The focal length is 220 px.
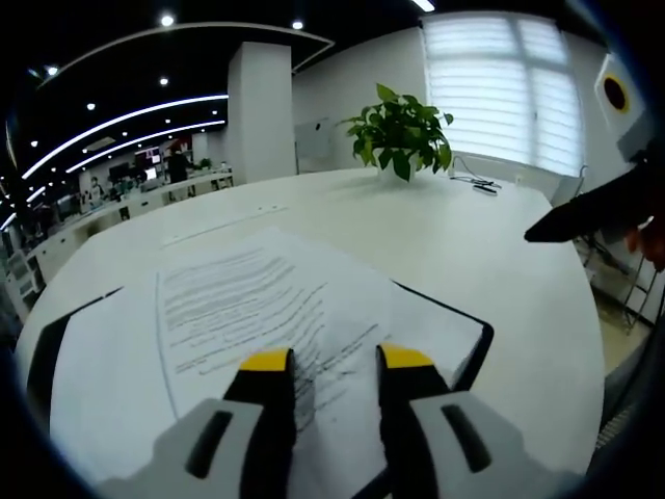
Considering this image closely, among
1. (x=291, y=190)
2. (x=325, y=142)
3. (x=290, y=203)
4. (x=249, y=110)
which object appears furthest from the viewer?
(x=325, y=142)

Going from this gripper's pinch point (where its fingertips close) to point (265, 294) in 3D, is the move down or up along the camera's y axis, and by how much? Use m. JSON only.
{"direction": "up", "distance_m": 0.021}

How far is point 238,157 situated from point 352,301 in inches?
113.21

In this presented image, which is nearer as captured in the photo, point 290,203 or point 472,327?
point 472,327

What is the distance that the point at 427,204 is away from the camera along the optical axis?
462 mm

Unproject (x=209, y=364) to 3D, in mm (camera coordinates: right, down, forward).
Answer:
(-77, 72, 106)

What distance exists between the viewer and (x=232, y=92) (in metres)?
2.17

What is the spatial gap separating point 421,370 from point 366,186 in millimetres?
662

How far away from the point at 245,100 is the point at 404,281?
283.3 cm

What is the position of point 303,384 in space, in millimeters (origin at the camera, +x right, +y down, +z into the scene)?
(-16, 71, 98)

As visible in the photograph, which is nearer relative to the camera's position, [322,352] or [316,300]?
[322,352]

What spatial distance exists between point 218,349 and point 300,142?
3.71 metres

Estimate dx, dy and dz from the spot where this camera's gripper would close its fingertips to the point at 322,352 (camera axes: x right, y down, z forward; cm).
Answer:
(-1.0, 0.2, 0.3)

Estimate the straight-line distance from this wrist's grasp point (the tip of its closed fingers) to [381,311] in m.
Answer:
0.05

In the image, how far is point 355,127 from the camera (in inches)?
28.24

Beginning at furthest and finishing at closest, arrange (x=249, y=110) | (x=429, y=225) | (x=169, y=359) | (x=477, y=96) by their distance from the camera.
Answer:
(x=249, y=110) > (x=477, y=96) > (x=429, y=225) > (x=169, y=359)

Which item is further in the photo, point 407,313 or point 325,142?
point 325,142

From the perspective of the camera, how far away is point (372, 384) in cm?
9.6

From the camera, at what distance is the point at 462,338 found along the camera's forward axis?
0.12 m

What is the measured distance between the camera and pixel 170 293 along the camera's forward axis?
170 mm

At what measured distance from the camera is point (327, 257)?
22.9 cm

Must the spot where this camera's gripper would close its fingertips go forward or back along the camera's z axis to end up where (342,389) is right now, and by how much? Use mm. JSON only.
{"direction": "back", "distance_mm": 21}

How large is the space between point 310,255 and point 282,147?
2.83m

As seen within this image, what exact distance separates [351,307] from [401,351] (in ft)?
0.21

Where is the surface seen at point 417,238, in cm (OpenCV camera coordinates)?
(11.5, -1.4, 28.9)

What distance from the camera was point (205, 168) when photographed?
440.4 cm

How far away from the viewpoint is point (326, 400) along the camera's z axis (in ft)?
0.29
